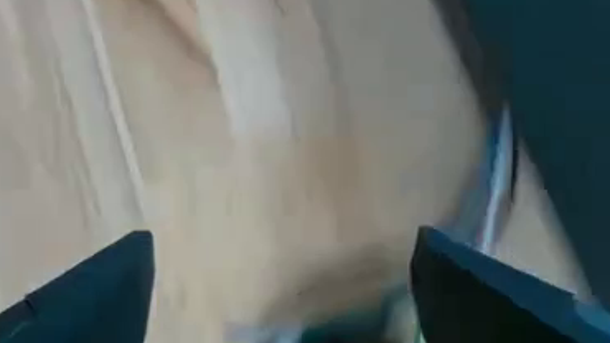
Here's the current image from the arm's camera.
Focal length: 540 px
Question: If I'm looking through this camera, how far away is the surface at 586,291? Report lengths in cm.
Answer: 22.3 centimeters from the camera.

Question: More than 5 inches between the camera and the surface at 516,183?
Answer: yes

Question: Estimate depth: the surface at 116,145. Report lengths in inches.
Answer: Looks like 9.3 inches.

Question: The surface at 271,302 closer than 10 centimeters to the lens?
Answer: no

